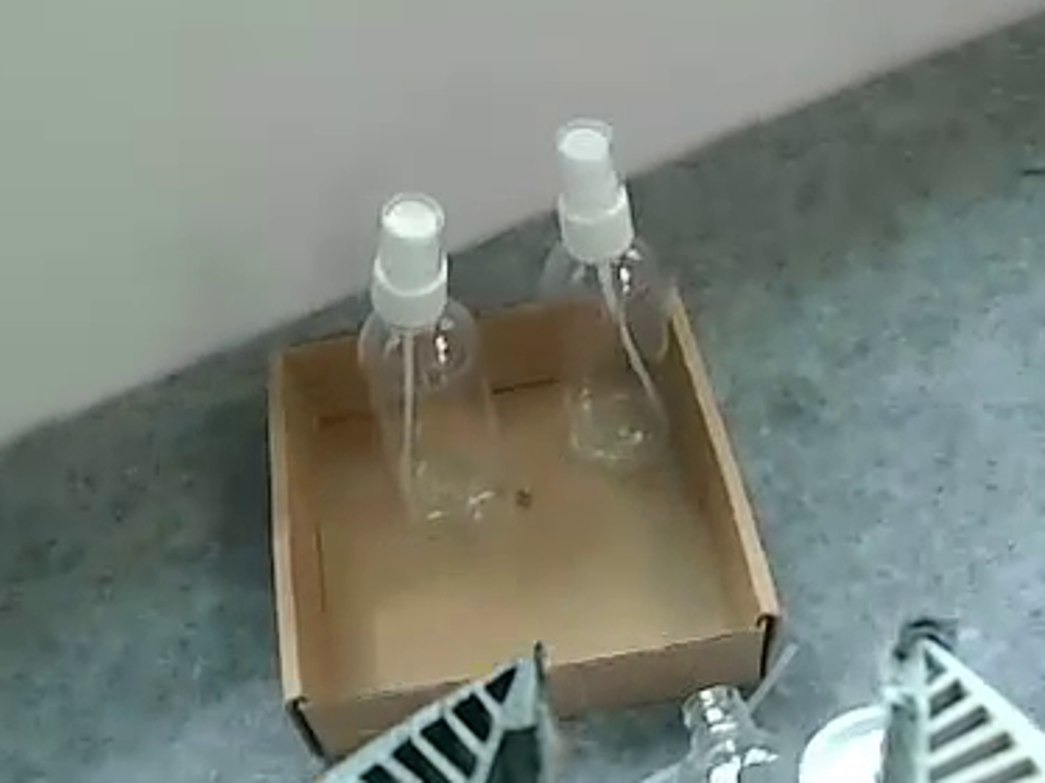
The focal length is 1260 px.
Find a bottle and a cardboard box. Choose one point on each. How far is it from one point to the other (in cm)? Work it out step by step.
Bottle: at (423, 339), depth: about 39.6 cm
Cardboard box: at (641, 577), depth: about 41.8 cm
Difference across the image: about 10.3 cm
Depth difference = 41.8 - 39.6 = 2.2 cm
Total distance = sqrt(difference across the image^2 + depth difference^2) = sqrt(10.3^2 + 2.2^2) = 10.5 cm
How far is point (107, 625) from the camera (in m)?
0.427
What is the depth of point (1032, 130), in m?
0.521
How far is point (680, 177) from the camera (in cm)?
52.3
